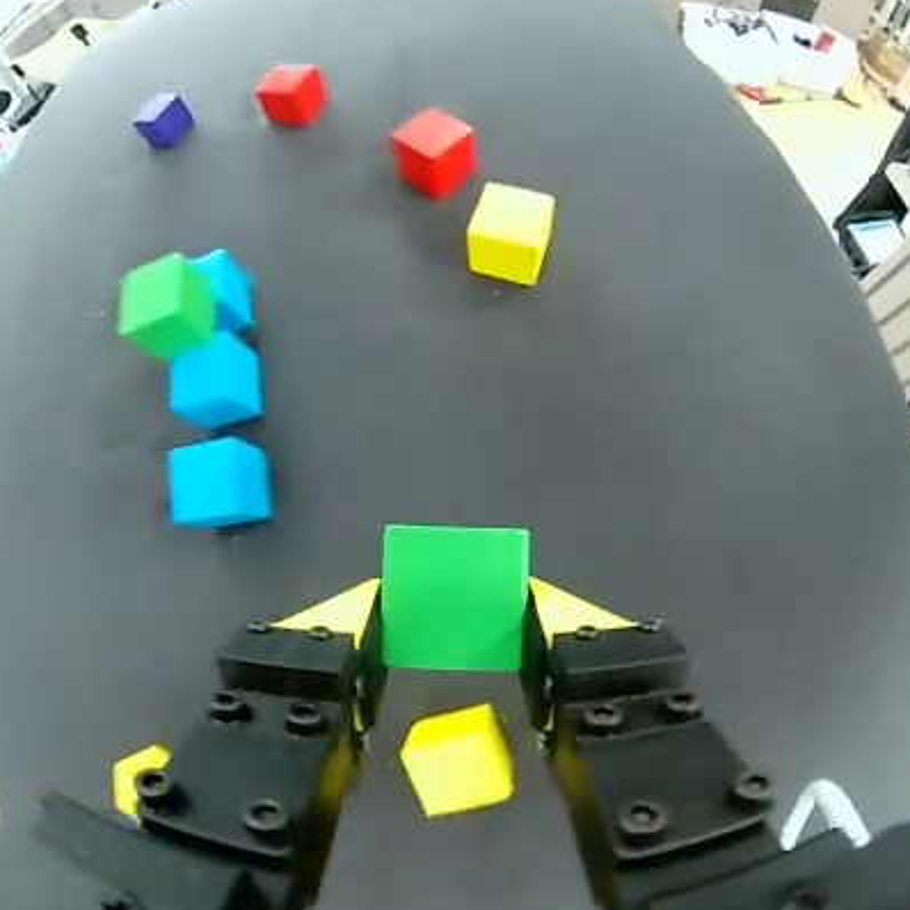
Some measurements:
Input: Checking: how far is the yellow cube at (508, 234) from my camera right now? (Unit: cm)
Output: 18.5 centimeters from the camera.
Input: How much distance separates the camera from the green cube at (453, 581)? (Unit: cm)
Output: 9.7 centimeters, roughly.
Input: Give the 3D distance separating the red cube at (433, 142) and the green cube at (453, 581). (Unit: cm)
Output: Around 19.5 centimeters, point to point.
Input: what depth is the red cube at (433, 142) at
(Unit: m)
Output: Roughly 0.205 meters from the viewpoint.
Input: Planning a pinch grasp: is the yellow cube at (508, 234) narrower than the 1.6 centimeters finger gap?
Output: nope
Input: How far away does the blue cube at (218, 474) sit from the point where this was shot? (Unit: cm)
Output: Looks like 16.7 centimeters.
